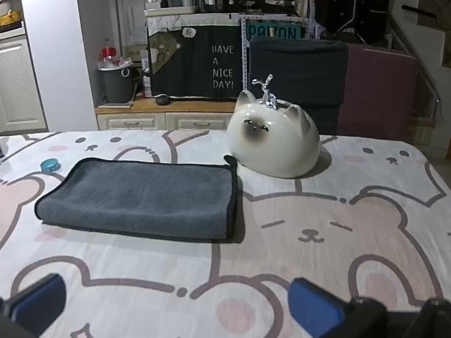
Cropping away the half of the image without the part of the bear-print table cover seen at (375, 225), which half would be kept, right or left? right
For someone facing the lens head-on, which arm, left or right, could reach the bear-print table cover seen at (375, 225) without crossing their body? left
